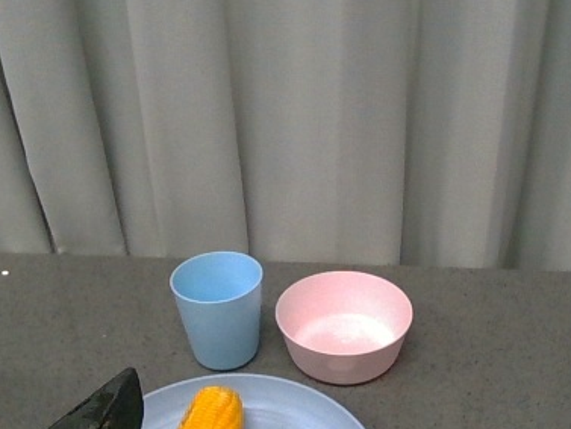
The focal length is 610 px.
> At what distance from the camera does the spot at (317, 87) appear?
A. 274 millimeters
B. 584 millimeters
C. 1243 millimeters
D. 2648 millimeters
B.
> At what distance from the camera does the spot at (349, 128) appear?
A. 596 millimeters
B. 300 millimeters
A.
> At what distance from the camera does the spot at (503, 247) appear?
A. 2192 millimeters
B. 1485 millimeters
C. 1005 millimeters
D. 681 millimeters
D.
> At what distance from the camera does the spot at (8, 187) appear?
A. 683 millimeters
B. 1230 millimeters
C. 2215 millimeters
A.
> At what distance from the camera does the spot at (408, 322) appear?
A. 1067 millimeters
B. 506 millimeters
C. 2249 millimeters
B.
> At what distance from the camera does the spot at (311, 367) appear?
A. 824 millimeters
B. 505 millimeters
B.
